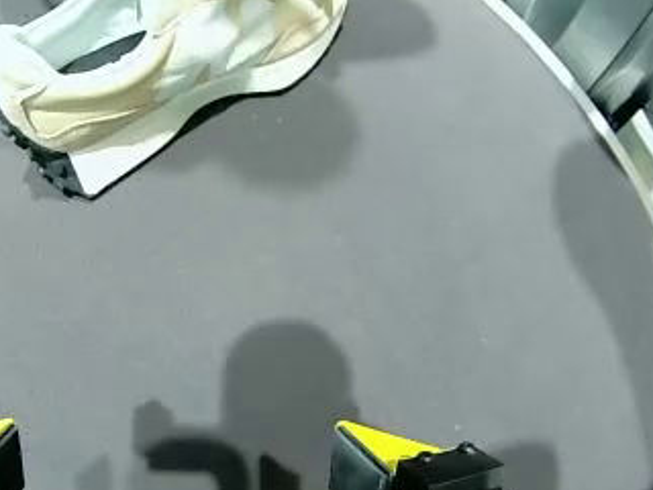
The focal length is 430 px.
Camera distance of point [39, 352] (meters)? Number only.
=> 0.213
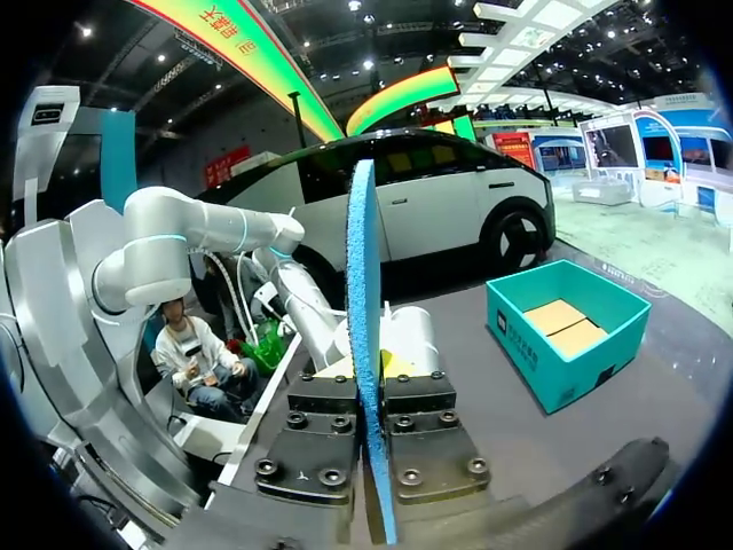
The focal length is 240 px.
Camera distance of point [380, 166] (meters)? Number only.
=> 2.477
